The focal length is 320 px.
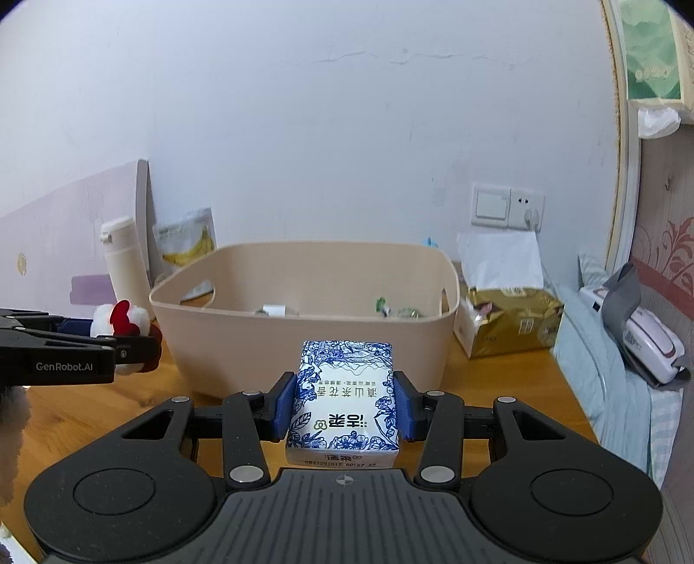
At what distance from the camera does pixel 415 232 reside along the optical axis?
67.3cm

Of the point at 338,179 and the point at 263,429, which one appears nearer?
the point at 263,429

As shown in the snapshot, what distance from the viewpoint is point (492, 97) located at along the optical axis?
51.6cm

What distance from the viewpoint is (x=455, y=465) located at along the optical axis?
6.0cm

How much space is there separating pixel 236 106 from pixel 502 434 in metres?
0.76

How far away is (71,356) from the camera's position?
0.392 feet

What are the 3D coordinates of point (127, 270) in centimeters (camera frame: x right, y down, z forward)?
(-33.7, -5.4, 42.2)

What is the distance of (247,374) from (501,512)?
0.25 meters

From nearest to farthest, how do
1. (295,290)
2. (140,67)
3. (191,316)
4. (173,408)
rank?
(173,408)
(191,316)
(295,290)
(140,67)

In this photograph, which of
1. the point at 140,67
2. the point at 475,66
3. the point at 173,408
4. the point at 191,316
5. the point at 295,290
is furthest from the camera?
the point at 140,67

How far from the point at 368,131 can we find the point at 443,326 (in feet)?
1.70

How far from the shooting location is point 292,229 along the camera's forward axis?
0.71 meters

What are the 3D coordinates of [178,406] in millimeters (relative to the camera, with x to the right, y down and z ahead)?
(-48, 30, 82)

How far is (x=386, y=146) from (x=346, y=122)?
0.10m

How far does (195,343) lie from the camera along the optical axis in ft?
0.86

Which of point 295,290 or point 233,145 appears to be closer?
point 295,290

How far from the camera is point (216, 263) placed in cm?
40.5

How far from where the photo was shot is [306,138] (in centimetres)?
61.3

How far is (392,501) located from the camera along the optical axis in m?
0.05

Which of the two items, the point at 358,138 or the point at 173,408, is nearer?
the point at 173,408

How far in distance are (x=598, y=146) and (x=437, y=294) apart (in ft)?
2.00

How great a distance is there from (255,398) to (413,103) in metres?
0.65

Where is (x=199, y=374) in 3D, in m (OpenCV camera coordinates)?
(-0.139, 0.067, 0.286)
